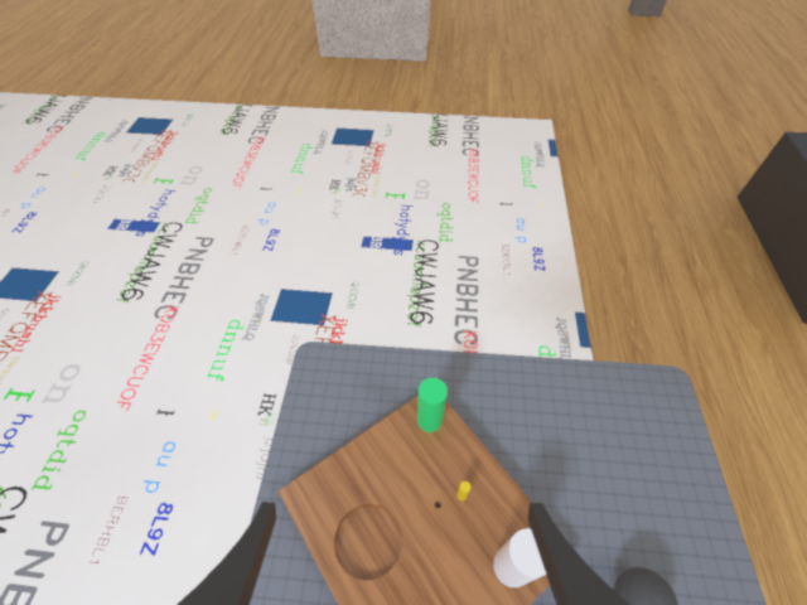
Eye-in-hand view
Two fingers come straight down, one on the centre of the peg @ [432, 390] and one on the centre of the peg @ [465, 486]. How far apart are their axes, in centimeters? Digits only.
6.7

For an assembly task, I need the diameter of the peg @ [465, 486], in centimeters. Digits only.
0.8

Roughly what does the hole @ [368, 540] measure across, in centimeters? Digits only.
5.1

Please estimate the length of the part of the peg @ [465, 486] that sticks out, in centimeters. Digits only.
2.5

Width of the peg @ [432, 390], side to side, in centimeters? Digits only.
2.2

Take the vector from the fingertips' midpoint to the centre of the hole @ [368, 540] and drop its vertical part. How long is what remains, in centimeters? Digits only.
3.7

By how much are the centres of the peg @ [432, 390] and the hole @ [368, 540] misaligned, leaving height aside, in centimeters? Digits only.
10.7

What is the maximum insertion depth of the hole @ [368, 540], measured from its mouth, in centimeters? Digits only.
0.7

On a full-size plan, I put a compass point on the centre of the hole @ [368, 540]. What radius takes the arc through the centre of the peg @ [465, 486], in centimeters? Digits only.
8.0

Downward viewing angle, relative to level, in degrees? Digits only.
53

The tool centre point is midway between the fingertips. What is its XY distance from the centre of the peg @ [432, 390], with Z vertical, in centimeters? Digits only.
12.1

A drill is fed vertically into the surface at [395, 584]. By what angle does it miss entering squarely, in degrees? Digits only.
0

